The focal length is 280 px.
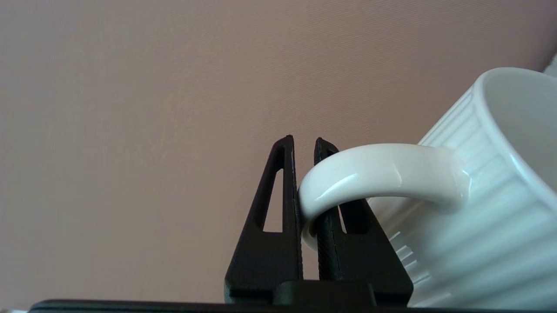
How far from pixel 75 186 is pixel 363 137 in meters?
0.281

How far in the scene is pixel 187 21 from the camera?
225 mm

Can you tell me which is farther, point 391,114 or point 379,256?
point 391,114

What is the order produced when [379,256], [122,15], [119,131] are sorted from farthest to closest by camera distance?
[119,131], [122,15], [379,256]

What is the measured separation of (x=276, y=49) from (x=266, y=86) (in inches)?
1.25

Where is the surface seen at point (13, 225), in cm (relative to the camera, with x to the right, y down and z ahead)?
(-25.7, 6.4, 27.1)

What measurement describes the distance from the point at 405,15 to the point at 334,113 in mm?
99

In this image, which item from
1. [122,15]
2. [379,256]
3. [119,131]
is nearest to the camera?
[379,256]

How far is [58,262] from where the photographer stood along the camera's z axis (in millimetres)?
295

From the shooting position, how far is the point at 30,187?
259 millimetres

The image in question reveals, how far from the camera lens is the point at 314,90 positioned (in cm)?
25.7

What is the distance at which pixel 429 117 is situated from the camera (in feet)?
0.914

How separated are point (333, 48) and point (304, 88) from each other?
0.137ft

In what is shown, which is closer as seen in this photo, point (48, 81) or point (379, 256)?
point (379, 256)

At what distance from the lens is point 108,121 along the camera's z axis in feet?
0.809

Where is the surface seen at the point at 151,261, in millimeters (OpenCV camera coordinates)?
(-143, 113, 314)

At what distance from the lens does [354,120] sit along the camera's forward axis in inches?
10.75

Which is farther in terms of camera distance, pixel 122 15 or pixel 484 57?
pixel 484 57

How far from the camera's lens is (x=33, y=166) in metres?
0.252

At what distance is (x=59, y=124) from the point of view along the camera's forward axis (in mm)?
241

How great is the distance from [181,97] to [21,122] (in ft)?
0.441

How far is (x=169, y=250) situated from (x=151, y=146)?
0.406 feet

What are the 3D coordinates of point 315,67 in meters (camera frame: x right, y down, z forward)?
(0.032, -0.081, 0.249)
